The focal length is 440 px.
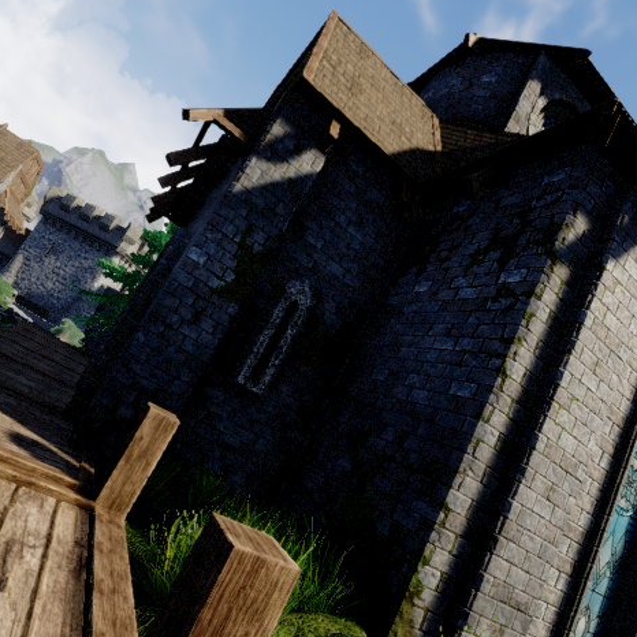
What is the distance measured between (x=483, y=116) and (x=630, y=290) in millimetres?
6724

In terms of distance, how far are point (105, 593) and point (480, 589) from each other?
3.37 m

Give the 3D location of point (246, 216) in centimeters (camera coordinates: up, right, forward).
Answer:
(146, -104, 630)

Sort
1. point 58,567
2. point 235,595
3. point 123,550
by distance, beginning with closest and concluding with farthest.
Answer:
point 235,595
point 58,567
point 123,550

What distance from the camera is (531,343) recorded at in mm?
4816

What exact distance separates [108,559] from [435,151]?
27.9 feet

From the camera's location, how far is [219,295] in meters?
6.10

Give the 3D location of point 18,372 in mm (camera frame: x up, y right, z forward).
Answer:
(-1001, -5540, 7834)

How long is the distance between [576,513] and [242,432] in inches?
172

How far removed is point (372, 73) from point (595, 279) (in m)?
6.06

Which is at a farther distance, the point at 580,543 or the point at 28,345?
the point at 28,345

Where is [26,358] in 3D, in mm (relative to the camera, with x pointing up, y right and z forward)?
(-933, -6714, 9778)

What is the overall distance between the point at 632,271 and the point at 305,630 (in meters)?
5.22

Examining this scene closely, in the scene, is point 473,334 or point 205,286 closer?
point 473,334

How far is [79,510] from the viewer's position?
396 cm

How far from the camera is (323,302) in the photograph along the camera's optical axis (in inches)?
279

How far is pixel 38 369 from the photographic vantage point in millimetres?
9013

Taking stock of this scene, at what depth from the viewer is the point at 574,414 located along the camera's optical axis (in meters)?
4.83

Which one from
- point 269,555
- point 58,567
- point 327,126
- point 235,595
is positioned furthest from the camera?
point 327,126

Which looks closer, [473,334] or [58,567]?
[58,567]

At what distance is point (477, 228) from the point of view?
635 cm

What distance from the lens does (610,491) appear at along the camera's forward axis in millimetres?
5376

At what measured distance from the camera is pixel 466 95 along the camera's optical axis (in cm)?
1092
